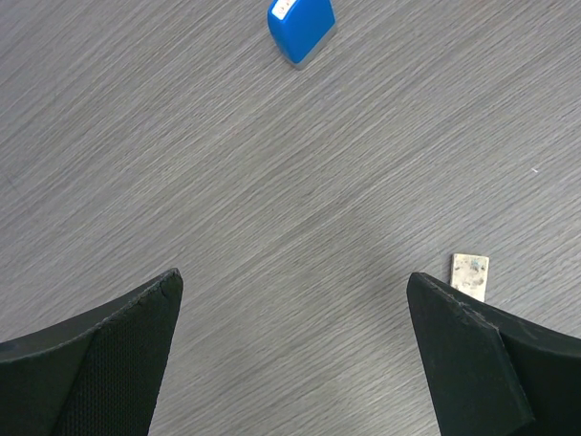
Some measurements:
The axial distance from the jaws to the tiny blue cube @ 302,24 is 181 mm.
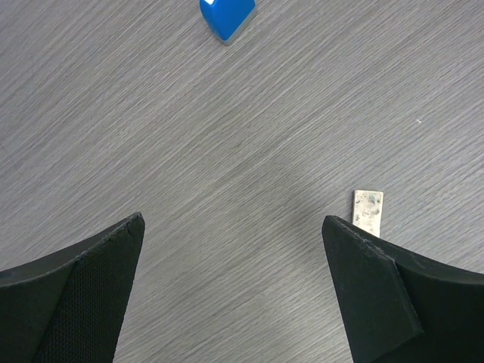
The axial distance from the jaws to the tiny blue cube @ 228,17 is 183 mm.
